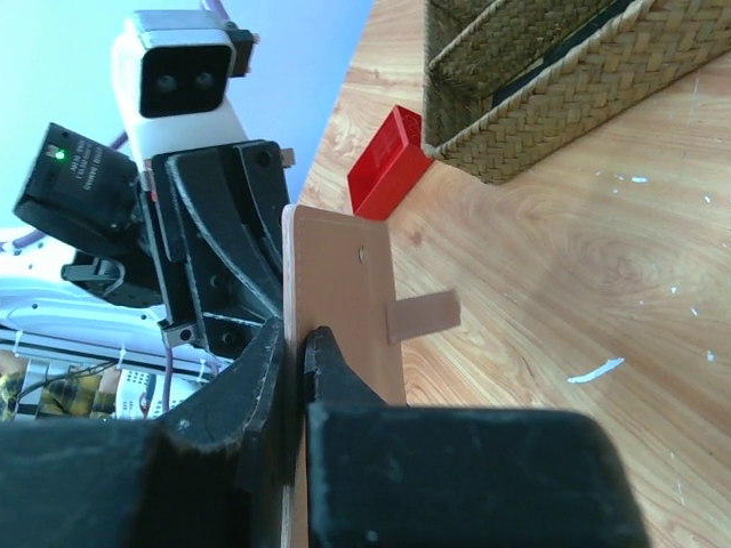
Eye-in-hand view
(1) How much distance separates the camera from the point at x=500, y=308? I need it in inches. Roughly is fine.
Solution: 13 inches
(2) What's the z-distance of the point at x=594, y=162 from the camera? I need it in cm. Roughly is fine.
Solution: 30 centimeters
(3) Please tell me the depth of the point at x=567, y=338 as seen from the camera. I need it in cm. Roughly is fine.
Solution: 29 centimeters
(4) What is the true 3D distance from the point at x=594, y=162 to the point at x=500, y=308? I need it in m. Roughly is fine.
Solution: 0.11 meters
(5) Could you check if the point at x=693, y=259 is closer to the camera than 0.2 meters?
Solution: no
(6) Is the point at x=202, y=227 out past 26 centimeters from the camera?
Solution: no
